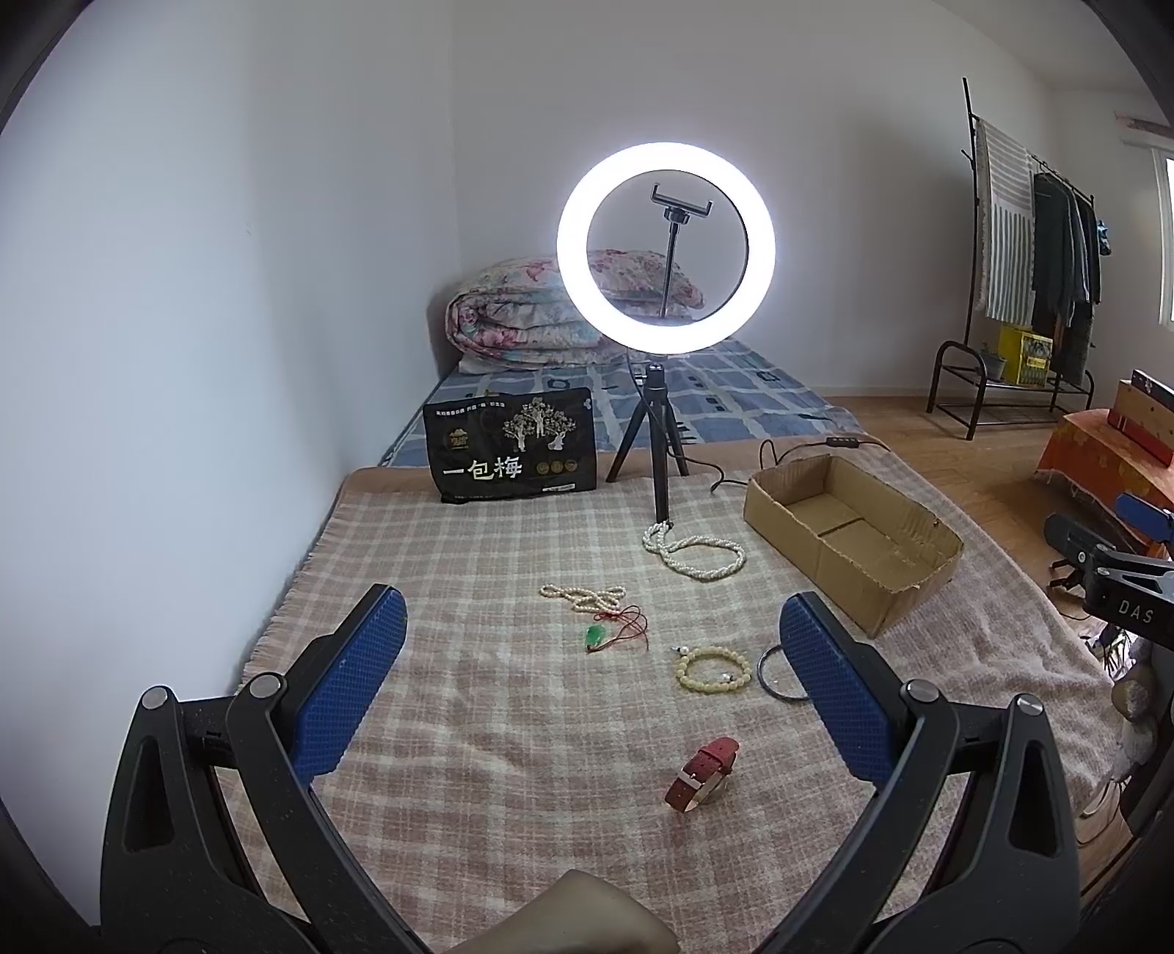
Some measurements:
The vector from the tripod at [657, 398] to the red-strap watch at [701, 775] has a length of 443 mm.
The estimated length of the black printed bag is 235 mm.
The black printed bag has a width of 148 mm.
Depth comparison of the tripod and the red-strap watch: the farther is the tripod.
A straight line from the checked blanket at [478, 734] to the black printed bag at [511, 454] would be 385 mm long.
